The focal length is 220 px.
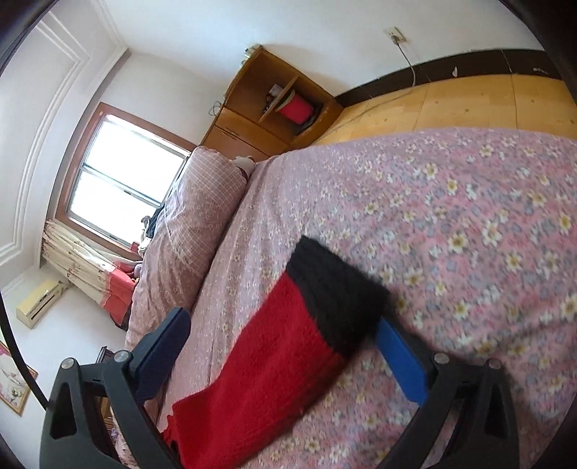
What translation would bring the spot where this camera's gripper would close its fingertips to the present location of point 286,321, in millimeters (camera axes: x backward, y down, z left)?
(-32, 20, -5)

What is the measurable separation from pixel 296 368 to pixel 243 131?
2.05m

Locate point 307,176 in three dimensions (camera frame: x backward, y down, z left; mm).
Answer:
(-260, -86, -36)

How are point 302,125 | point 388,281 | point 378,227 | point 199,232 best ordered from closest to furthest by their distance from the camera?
point 388,281 < point 378,227 < point 199,232 < point 302,125

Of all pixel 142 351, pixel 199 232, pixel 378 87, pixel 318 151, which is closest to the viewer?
pixel 142 351

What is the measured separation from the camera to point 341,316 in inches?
4.47

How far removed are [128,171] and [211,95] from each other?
136.3 centimetres

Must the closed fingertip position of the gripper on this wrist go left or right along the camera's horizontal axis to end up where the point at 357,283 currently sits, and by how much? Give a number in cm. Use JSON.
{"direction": "right", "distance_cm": 4.3}

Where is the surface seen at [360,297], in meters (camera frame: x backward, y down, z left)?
(-0.109, 0.027, -0.043)

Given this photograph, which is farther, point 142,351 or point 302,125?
point 302,125

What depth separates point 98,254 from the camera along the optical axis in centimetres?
205.5

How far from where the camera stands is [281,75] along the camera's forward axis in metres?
1.32

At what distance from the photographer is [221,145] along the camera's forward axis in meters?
1.94

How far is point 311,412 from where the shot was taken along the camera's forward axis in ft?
0.35

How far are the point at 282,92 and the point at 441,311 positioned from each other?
1778 mm

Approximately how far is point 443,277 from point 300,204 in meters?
0.17

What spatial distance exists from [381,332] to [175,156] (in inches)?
109.49

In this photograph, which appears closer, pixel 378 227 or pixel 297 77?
pixel 378 227

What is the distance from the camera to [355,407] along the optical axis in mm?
87

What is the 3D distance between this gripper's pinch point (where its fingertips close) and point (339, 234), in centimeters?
7.1

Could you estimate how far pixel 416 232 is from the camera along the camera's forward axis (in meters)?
0.10

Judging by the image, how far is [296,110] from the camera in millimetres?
1498

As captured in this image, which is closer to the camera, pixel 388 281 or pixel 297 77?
pixel 388 281

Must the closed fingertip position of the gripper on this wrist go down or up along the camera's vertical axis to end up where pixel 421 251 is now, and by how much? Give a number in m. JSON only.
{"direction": "up", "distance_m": 0.034}

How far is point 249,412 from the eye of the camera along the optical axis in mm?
137

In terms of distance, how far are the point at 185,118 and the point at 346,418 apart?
8.995 ft

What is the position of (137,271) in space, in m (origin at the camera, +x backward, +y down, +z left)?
(-2.195, 0.292, 1.642)
